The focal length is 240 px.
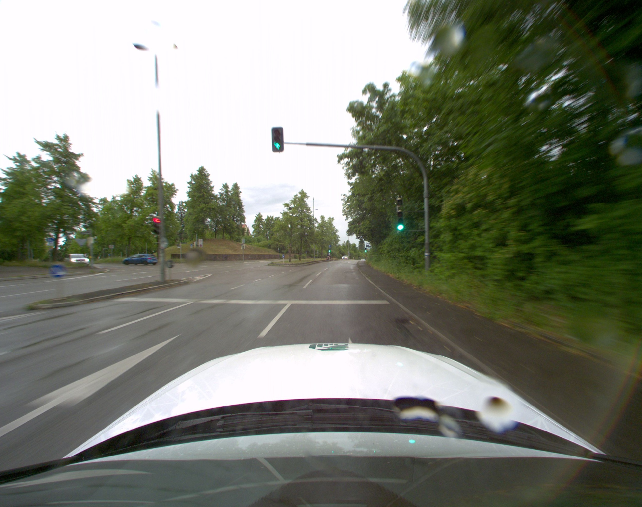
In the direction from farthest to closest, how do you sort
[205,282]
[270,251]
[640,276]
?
1. [270,251]
2. [205,282]
3. [640,276]

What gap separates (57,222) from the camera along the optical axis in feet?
74.5

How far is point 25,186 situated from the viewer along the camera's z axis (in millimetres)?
26953

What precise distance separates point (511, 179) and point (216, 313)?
8422 millimetres

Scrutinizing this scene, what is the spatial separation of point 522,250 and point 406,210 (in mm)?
7080

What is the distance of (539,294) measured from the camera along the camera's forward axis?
501 centimetres

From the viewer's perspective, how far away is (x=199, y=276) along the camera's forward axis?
50.6ft

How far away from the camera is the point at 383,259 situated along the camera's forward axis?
22.1 meters

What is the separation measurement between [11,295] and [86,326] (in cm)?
781

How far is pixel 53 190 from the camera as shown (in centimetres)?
2268

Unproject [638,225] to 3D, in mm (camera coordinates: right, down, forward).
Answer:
(4206, -353, 3231)

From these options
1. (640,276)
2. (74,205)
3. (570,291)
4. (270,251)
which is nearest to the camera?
(640,276)

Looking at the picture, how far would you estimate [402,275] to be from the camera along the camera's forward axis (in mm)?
11838

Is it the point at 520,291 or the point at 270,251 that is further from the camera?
the point at 270,251

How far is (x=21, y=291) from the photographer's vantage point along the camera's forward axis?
1006 cm

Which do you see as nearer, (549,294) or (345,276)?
(549,294)

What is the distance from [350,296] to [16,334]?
25.4ft

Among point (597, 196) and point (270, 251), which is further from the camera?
point (270, 251)

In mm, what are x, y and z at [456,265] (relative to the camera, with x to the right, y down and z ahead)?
(4025, 412, 7354)

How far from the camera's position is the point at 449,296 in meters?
6.96

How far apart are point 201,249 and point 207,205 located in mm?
10399

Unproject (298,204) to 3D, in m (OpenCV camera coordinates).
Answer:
(-4.31, -7.49, 38.40)

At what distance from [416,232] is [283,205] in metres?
22.8
